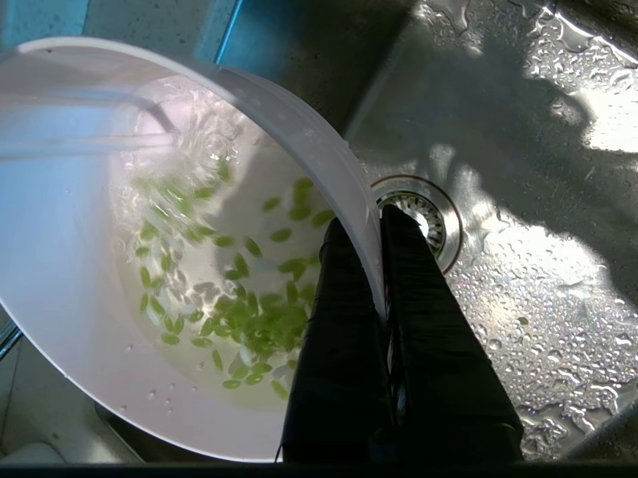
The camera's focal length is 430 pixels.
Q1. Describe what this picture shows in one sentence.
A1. A black gripper holds the rim of a white container as water runs onto small green pieces inside it, over a wet metal sink.

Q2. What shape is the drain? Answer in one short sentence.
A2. The drain is round.

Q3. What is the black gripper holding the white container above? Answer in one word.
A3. Sink

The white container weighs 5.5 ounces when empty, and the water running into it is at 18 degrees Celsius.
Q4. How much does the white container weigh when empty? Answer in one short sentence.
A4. It weighs 5.5 ounces when empty.

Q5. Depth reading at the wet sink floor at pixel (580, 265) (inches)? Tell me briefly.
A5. About 14.3 inches.

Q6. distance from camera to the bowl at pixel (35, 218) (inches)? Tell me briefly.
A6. About 5.8 inches from the camera.

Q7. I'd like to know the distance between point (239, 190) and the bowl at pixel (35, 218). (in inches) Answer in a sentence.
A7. My estimate is 2.7 inches.

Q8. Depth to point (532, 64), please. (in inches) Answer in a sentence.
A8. It's roughly 13.2 inches from the lens.

